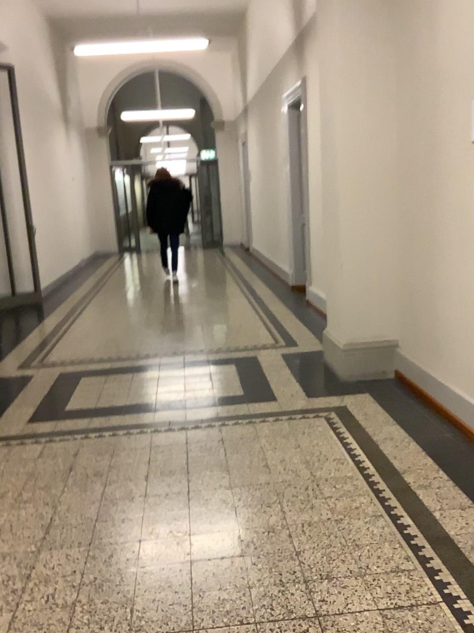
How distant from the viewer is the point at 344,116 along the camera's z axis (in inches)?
176

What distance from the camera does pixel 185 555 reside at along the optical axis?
259 cm

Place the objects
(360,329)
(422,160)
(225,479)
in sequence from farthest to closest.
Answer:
(360,329) → (422,160) → (225,479)

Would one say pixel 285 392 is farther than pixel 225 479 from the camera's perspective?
Yes

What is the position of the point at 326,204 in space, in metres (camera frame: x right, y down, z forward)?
(0.64, -0.80, 4.76)

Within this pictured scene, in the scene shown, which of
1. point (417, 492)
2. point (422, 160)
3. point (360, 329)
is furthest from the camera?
point (360, 329)

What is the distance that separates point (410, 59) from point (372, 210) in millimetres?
957

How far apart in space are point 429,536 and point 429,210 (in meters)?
2.07

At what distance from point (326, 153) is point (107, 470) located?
8.76 feet

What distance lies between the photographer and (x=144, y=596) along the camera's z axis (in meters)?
2.34

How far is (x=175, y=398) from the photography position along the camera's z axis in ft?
14.4

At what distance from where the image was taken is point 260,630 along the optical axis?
2111 mm

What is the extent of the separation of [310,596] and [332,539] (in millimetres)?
377

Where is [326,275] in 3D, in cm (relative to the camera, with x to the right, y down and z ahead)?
(64, -29, 476)

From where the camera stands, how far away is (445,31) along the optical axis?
11.5 ft

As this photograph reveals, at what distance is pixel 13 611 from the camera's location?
2290mm

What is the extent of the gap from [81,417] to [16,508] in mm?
1162

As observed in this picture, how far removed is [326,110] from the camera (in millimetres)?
4705

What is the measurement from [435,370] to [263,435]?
113 cm

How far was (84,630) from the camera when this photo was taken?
2163 millimetres

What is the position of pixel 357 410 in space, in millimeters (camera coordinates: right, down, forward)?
(737, 577, 4085)
